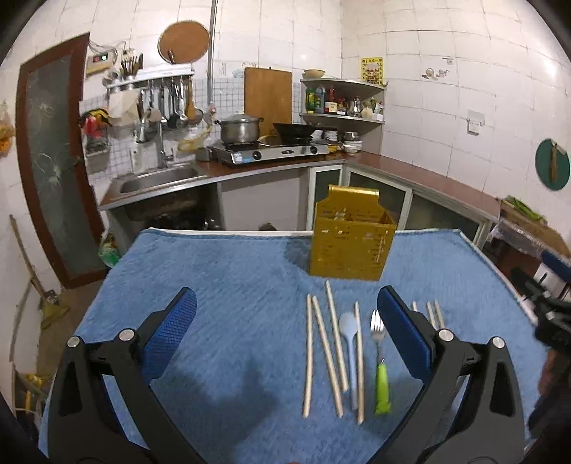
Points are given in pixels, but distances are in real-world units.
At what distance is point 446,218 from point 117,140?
2070 millimetres

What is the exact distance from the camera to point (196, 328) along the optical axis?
306 mm

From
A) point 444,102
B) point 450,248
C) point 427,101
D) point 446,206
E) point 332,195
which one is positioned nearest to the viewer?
point 332,195

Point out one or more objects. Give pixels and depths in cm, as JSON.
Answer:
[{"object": "blue towel", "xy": [221, 285], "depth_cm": 39.8}]

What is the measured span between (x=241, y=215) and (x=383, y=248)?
3.209ft

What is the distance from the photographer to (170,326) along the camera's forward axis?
7.9 cm

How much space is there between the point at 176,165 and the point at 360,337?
1412 mm

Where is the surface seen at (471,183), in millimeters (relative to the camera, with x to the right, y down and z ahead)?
(1377, -322, 1170)

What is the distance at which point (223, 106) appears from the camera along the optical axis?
4.529 ft

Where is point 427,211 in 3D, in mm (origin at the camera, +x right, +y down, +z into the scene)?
(825, -92, 1094)

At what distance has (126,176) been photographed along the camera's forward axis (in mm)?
1132

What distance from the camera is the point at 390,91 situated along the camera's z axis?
1480mm

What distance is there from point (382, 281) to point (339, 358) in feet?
0.689

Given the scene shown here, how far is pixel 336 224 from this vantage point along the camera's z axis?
1.230 ft

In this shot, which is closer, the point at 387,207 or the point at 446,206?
the point at 446,206

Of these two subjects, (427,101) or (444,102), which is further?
(427,101)

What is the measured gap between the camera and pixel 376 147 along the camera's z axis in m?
1.800

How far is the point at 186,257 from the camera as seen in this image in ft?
1.534
